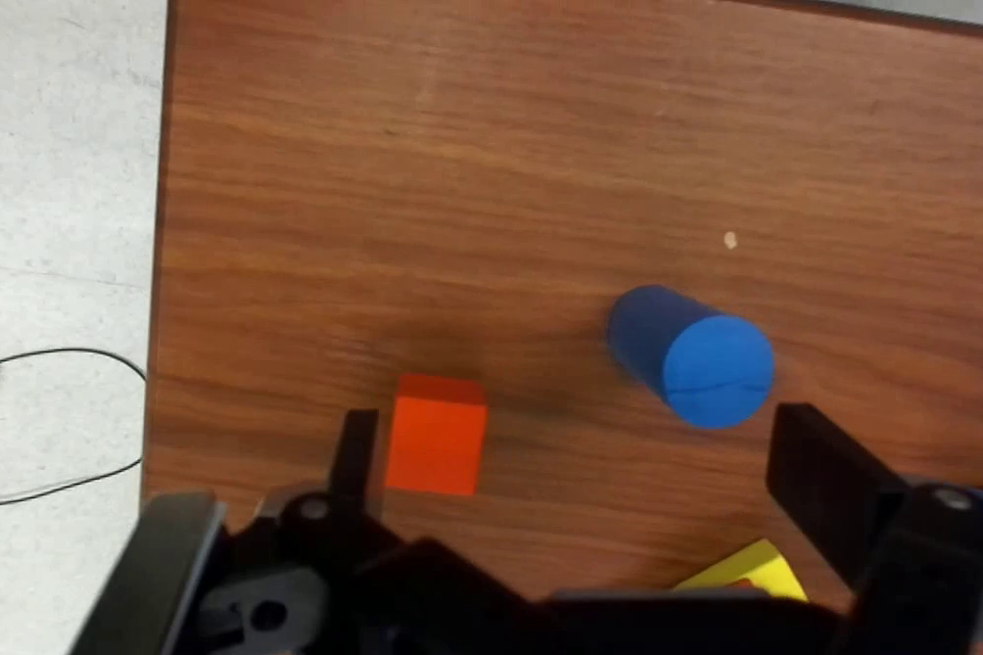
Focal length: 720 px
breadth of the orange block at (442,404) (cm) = 2.8
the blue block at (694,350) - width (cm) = 2.7
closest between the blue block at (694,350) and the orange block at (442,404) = blue block
